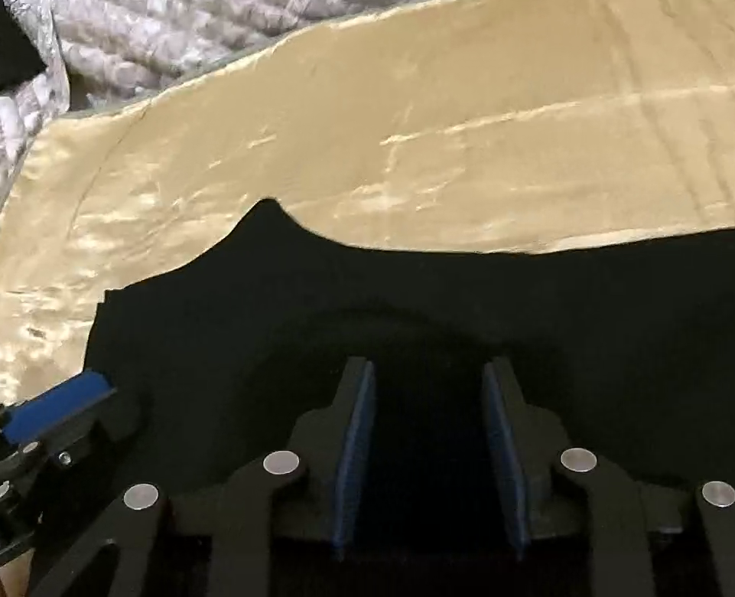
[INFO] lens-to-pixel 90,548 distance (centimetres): 6.1
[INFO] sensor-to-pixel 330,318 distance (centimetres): 15.9
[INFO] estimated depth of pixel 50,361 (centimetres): 27.2
